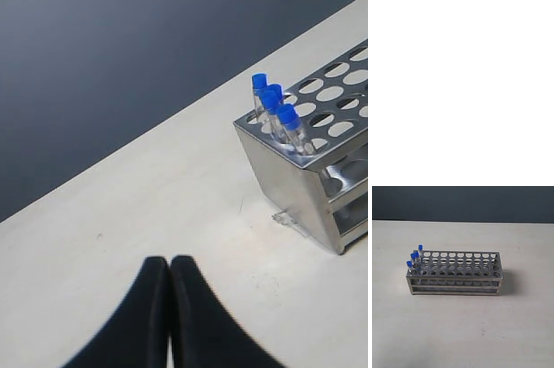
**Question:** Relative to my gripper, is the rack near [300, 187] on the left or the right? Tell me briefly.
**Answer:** Right, judging by the image.

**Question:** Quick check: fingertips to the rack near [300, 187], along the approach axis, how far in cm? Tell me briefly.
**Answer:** Roughly 21.0 cm.

